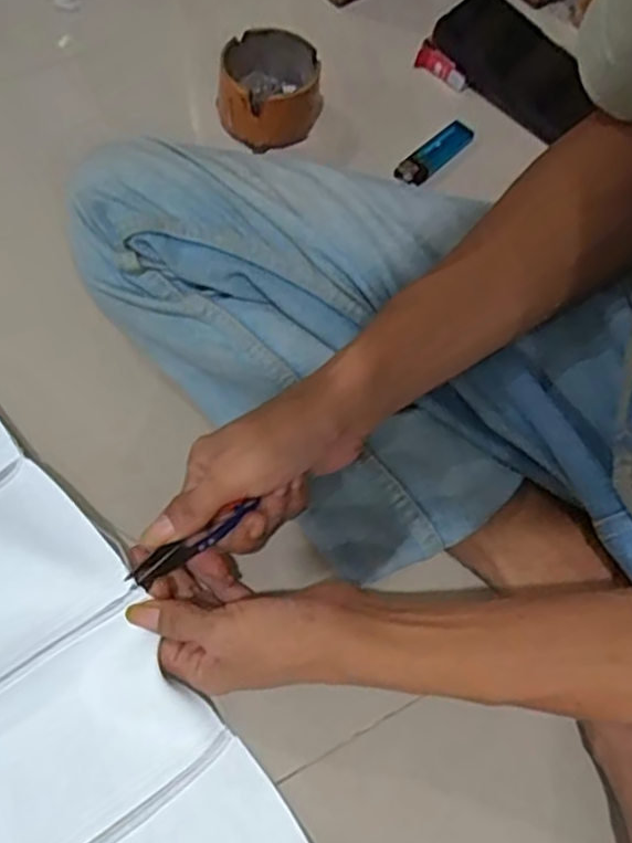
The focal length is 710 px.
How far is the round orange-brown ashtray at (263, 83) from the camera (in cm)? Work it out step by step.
Opposite edges: (264, 27), (264, 153)
True size ≈ 10.3 cm
Apparent size = 153 - 27 = 126 px
Distance from the camera = focal length * true size / apparent size = 710 * 10.3 / 126 = 58.0 cm
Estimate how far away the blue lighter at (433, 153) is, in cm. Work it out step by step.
Opposite edges: (399, 182), (468, 127)
True size ≈ 7.4 cm
Apparent size = sqrt((468 - 399)^2 + (182 - 127)^2) = 88 px
Distance from the camera = focal length * true size / apparent size = 710 * 7.4 / 88 = 59.7 cm
